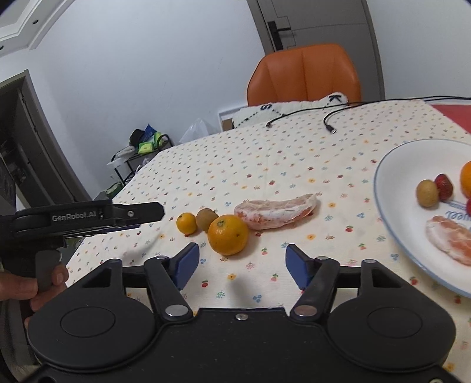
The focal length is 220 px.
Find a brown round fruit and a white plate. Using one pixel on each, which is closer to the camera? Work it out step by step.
Brown round fruit: at (205, 217), depth ≈ 23.3 cm
White plate: at (414, 161), depth ≈ 18.4 cm
Comparison: 18.4 < 23.3
Closer to the camera: white plate
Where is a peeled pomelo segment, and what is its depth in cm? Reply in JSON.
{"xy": [259, 214], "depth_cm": 20.8}
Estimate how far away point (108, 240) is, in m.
0.294
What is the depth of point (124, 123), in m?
1.823
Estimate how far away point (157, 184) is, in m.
0.396
